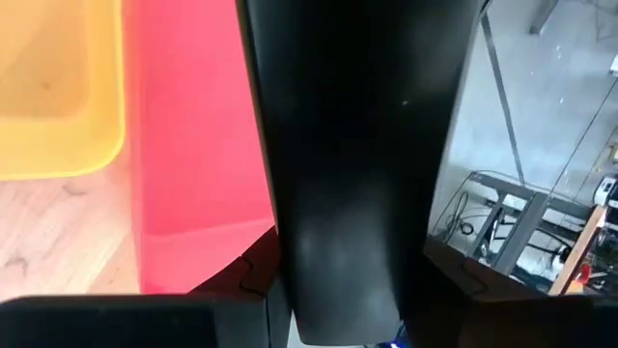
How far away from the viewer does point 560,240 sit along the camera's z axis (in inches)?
88.04

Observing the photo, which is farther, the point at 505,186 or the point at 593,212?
the point at 505,186

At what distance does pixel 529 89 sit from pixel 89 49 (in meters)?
3.129

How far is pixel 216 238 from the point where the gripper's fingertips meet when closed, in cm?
16.3

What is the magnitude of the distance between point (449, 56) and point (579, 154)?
17.342 ft

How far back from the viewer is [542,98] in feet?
9.084

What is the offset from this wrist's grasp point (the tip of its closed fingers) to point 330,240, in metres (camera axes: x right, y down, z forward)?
(-0.006, -0.005, -0.042)

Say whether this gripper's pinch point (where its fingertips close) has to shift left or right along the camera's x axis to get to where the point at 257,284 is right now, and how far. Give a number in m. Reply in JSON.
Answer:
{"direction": "left", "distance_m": 0.021}

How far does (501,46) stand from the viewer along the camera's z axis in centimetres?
205.5

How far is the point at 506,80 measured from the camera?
2.254 meters

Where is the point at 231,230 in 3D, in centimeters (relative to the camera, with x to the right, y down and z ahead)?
(-6.4, 4.3, 25.1)

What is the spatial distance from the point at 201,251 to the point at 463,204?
2.606 m

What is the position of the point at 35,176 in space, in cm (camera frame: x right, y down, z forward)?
(-10.0, 0.0, 11.3)

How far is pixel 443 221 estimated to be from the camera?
237.8 cm

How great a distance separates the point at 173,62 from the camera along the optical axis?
7.40 inches

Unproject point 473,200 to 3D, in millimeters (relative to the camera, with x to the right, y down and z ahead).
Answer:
(1356, 201, 2592)

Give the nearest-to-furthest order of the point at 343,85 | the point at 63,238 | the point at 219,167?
the point at 343,85, the point at 63,238, the point at 219,167

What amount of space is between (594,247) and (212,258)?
2541 millimetres

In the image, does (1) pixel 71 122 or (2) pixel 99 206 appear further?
(2) pixel 99 206

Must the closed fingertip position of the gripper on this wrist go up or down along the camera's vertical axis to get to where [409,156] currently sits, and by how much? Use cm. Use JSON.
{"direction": "up", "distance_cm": 2.2}

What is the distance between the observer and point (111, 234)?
0.200 meters

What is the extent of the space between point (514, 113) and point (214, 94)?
9.584 feet

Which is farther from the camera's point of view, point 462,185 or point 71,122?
point 462,185

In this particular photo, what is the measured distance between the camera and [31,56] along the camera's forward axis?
0.487 ft

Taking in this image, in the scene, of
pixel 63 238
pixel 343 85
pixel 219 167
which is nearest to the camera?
pixel 343 85

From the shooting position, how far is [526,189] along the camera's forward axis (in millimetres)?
2127
